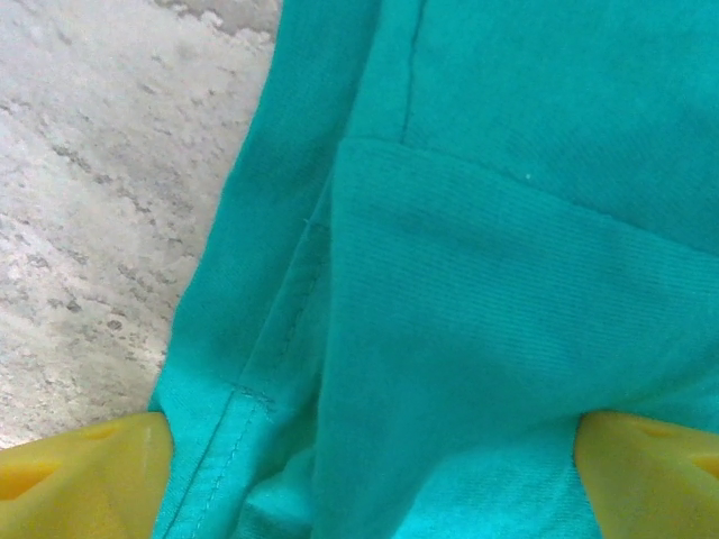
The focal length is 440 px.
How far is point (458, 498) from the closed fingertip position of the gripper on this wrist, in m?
0.02

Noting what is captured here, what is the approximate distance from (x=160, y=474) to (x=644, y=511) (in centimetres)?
9.0

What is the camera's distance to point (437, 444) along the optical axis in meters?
0.09

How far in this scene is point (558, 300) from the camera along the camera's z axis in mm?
74

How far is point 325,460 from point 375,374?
21 mm

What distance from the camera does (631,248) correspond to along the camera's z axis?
0.236ft

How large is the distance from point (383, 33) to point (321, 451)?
73 millimetres

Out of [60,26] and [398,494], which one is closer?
[60,26]

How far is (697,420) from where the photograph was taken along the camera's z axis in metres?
0.09

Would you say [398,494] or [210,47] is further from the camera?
[398,494]

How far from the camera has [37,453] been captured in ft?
0.24

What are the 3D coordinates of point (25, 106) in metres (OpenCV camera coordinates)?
(-0.056, -0.027, 0.071)

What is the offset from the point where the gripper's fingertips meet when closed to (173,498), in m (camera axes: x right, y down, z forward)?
(-0.043, 0.015, 0.003)

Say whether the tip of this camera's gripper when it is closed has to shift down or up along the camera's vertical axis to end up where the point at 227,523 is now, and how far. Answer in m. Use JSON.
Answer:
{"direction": "down", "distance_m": 0.022}

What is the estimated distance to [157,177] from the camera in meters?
0.07

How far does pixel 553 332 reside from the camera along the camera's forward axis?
0.07 meters

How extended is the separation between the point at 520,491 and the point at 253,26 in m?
0.10

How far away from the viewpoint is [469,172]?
6.9cm

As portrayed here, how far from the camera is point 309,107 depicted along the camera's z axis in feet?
0.23

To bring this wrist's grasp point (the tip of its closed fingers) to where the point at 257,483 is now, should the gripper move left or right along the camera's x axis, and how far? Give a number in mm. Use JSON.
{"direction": "left", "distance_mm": 24}

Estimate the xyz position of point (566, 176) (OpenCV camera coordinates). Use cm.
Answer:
(3.2, -1.5, 7.0)

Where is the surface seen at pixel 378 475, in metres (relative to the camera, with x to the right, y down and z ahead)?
(0.003, 0.040, 0.085)

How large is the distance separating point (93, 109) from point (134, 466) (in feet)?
0.21
